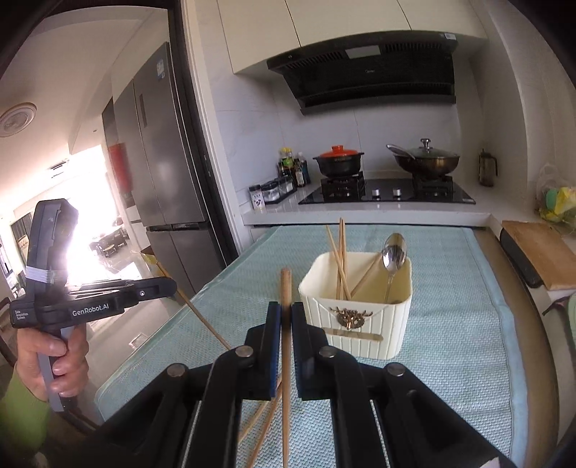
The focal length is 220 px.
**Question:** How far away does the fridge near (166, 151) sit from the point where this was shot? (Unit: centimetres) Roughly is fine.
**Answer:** Maybe 96 centimetres.

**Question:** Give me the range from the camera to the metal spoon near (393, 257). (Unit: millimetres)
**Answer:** Roughly 323 millimetres.

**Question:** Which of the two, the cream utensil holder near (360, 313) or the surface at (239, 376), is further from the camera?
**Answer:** The farther one is the cream utensil holder near (360, 313).

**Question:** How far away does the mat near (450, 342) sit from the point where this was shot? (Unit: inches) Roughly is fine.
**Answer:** Maybe 11 inches.

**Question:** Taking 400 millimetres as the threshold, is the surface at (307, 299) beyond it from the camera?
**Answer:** no

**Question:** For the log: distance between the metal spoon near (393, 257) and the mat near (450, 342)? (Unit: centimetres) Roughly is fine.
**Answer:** That's roughly 19 centimetres.

